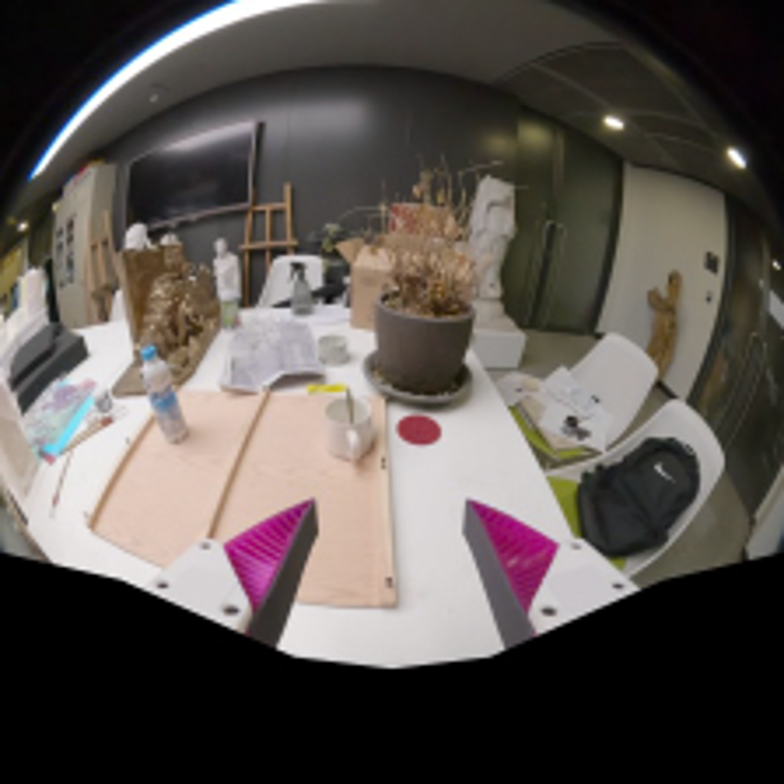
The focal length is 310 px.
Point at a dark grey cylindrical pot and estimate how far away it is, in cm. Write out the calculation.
Pixel: (418, 355)
Opposite edges: (381, 343), (464, 355)
Span in pixels = √((464 − 381)² + (355 − 343)²) = 84 px
True span ≈ 18.4 cm
Depth = focal length × true span / span in pixels = 310 × 18.4 / 84 = 67.9 cm
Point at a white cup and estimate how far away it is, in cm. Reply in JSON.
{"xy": [348, 439], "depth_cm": 50.6}
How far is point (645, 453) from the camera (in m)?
0.696
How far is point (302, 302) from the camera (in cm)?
108.4
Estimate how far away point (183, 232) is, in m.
2.049
